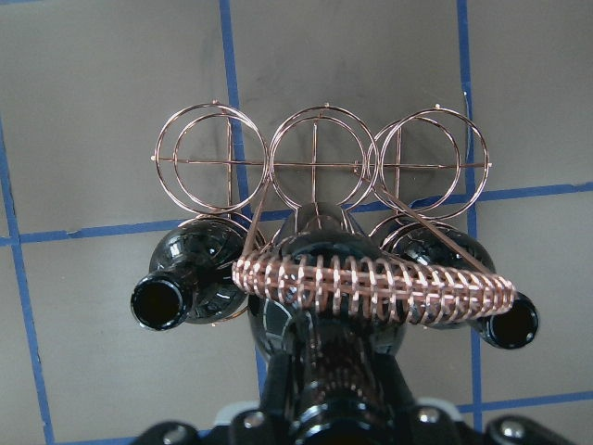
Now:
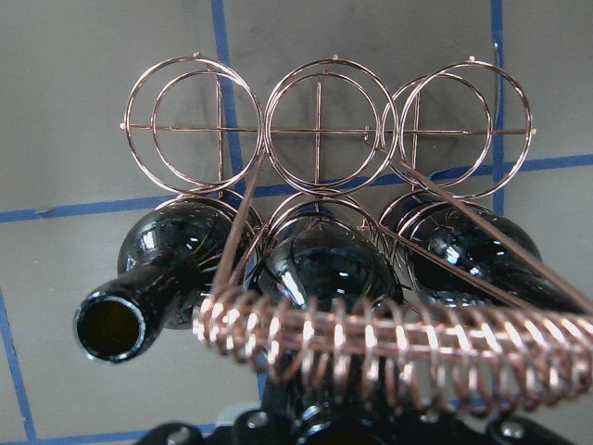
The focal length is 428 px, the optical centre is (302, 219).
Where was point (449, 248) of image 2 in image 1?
[420, 258]
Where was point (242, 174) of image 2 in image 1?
[249, 199]
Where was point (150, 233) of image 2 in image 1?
[175, 244]
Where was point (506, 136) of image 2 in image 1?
[475, 170]
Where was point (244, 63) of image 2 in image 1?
[251, 107]
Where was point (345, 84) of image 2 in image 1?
[337, 126]
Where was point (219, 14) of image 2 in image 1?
[231, 67]
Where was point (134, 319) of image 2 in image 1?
[176, 296]
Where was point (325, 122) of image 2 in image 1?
[320, 157]
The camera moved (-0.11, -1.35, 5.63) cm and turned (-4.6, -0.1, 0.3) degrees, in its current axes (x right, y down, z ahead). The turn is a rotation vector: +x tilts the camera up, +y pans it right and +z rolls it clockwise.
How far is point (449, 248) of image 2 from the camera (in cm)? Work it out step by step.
Match in image 1: (420, 258)
Lens distortion: small
With the camera's turn undone = (420, 258) rotated by (4.6, 0.1, -0.3) degrees = (420, 223)
Disparity in x = 420 - 449 = -29 px
Pixels from centre = 420 - 302 = 118 px
Depth = (focal length * move right - pixels from centre * move ahead) / disparity = (428 * (-0.11) - 118 * 5.63) / (-29) = (-47.08 - 664.34) / (-29) = -711.42 / (-29) = 24.5 cm
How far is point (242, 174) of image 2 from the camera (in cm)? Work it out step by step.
Match in image 1: (249, 199)
Lens distortion: small
With the camera's turn undone = (249, 199) rotated by (4.6, 0.1, -0.3) degrees = (249, 165)
Disparity in y = 165 - 174 = -9 px, too small to triangulate
Depth: about 35.9 cm
